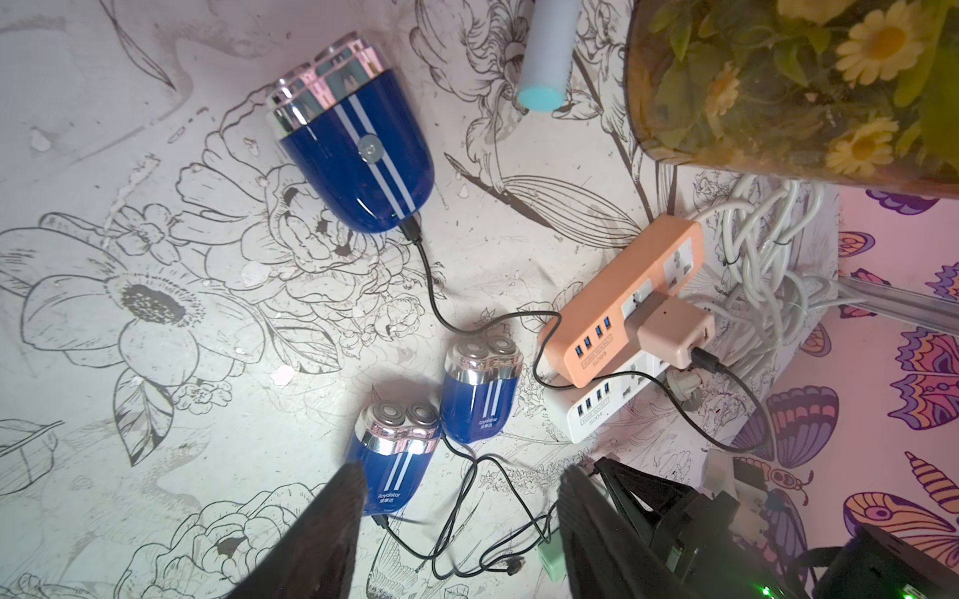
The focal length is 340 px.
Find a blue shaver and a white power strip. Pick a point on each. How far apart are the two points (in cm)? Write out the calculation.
Blue shaver: at (341, 119), depth ≈ 13.4 cm
White power strip: at (577, 408), depth ≈ 28.2 cm
Gap across the image ≈ 21.2 cm
Depth gap = 28.2 − 13.4 = 14.8 cm
Straight-line distance = √(gap across the image² + depth gap²) = √(21.2² + 14.8²) = 25.9 cm
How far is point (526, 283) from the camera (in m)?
0.251
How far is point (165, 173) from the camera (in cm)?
14.1
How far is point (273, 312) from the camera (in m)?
0.178
